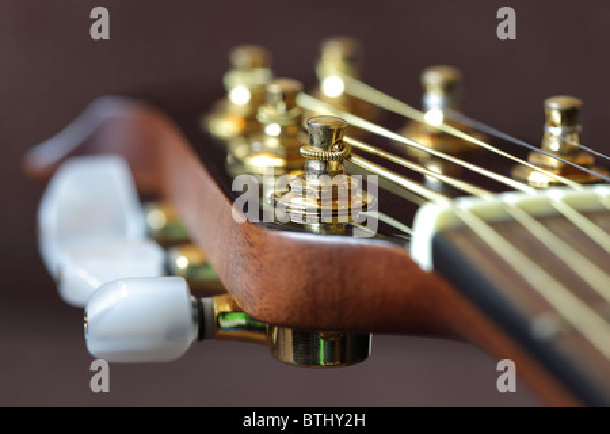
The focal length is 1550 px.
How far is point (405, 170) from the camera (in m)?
0.233
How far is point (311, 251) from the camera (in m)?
0.207
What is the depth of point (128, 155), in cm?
30.5
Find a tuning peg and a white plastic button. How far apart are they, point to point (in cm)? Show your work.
Tuning peg: pixel (193, 320), depth ≈ 22.1 cm
White plastic button: pixel (141, 320), depth ≈ 21.8 cm
Offset across the image ≈ 0.7 cm
Depth offset = 22.1 - 21.8 = 0.3 cm
Distance = √(offset across the image² + depth offset²) = √(0.7² + 0.3²) = 0.8 cm
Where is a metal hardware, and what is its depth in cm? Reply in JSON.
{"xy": [321, 216], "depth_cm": 21.0}
